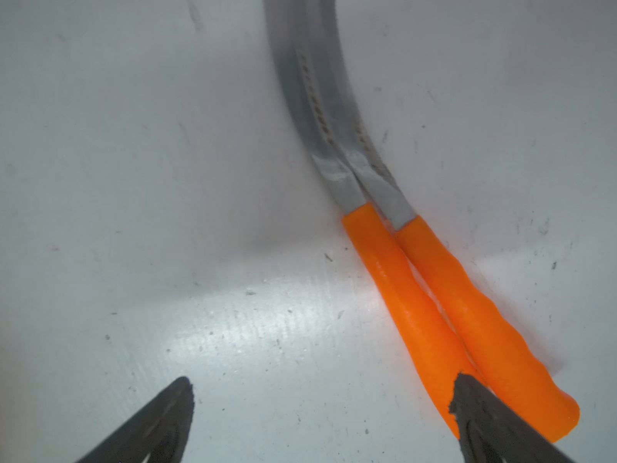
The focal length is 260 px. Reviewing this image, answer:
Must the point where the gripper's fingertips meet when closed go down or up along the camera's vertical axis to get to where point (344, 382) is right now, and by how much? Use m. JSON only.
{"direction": "down", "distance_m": 0.024}

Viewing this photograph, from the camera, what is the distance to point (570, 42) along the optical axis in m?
0.117

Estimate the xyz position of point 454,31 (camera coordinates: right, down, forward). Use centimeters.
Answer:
(5.8, -7.5, 10.9)

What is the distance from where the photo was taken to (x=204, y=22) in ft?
0.312

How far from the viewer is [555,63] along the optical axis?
11.8 centimetres

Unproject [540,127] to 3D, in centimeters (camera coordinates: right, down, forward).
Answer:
(10.5, -4.4, 12.4)

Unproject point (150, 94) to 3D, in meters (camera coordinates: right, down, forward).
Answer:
(-0.061, -0.049, 0.098)

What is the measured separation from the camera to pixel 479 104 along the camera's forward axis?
118mm

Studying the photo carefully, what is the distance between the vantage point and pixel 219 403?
13.3 cm

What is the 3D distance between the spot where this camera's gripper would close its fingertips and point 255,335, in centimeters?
4.3

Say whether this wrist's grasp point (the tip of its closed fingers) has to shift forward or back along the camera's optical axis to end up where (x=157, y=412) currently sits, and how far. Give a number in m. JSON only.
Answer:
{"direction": "back", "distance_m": 0.023}

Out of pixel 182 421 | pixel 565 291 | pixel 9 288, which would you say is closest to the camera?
pixel 182 421

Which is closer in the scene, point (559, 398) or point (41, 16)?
point (41, 16)

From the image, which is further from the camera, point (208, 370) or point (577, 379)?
point (577, 379)

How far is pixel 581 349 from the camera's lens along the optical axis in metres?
0.158

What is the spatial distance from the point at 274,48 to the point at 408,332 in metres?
0.124

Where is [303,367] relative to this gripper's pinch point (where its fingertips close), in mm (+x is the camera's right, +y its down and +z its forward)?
(-3, 14, 42)

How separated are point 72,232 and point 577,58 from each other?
0.228 metres

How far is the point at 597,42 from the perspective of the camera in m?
0.119

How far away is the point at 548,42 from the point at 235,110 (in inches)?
5.25

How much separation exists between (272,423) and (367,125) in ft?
0.490

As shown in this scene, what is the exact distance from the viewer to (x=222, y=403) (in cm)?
13.3

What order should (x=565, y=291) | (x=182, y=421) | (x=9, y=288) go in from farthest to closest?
1. (x=565, y=291)
2. (x=9, y=288)
3. (x=182, y=421)

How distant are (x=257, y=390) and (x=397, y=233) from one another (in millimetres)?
103

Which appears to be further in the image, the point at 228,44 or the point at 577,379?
the point at 577,379

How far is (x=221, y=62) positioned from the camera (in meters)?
0.099

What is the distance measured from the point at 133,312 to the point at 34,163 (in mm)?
69
